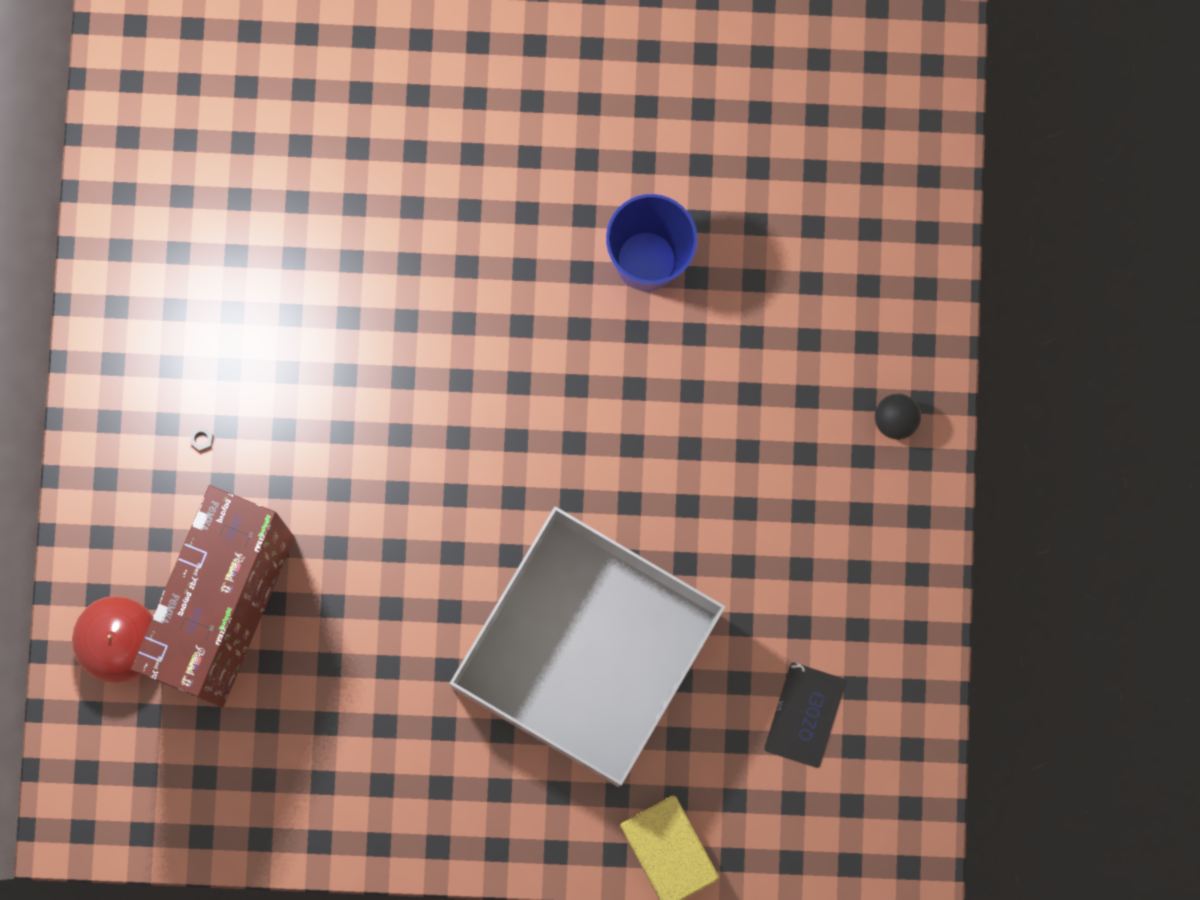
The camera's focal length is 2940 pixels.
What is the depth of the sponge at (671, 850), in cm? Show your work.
Actual size: about 5.6 cm
Edges: (642, 866), (697, 837)
Size in the image = sqrt((697 - 642)^2 + (866 - 837)^2) = 62 px
Distance = focal length * actual size / size in the image = 2940 * 5.6 / 62 = 265.5 cm
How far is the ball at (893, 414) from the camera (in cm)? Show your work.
Actual size: about 4.2 cm
Edges: (877, 406), (918, 426)
Size in the image = sqrt((918 - 877)^2 + (426 - 406)^2) = 46 px
Distance = focal length * actual size / size in the image = 2940 * 4.2 / 46 = 268.4 cm
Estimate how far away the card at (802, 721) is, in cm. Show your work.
Actual size: about 8.5 cm
Edges: (791, 759), (819, 670)
Size in the image = sqrt((819 - 791)^2 + (759 - 670)^2) = 93 px
Distance = focal length * actual size / size in the image = 2940 * 8.5 / 93 = 268.7 cm
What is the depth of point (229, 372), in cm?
272.0
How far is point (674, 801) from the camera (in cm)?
264.8
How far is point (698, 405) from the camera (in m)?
2.73
